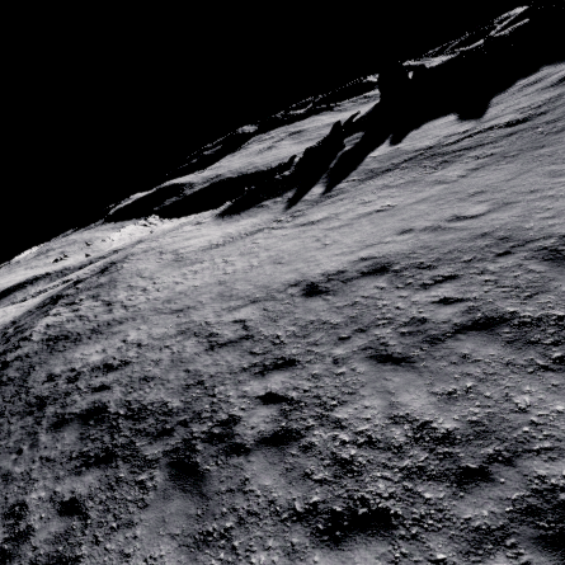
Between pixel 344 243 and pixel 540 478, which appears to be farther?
pixel 344 243

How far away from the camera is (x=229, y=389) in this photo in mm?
8622

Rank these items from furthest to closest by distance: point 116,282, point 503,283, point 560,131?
point 116,282 > point 560,131 > point 503,283

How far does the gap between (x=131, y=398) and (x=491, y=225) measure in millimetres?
10173

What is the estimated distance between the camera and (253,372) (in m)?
8.83

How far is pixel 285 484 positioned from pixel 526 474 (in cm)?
320

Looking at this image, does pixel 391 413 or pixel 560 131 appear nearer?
pixel 391 413

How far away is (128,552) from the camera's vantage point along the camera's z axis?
19.3 ft

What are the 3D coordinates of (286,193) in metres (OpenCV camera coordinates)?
(0.32, -6.26, 29.53)

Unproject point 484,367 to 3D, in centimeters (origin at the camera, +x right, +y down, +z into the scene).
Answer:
(319, 135, 620)

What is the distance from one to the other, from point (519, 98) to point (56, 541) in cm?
2888

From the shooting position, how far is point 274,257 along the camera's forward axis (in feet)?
52.8

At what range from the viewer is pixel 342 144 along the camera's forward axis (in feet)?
114

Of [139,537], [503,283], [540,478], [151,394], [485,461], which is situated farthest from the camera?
[151,394]

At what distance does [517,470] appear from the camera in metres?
4.57

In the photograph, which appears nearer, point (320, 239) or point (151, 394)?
point (151, 394)

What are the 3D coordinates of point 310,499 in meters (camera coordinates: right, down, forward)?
(0.39, 3.02, 5.42)

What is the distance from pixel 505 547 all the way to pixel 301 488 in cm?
266

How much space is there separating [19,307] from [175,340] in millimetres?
29818

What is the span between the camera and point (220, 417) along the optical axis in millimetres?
7856

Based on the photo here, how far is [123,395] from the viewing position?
1023 cm

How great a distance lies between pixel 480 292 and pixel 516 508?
4649 mm

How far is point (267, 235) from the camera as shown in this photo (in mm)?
20335
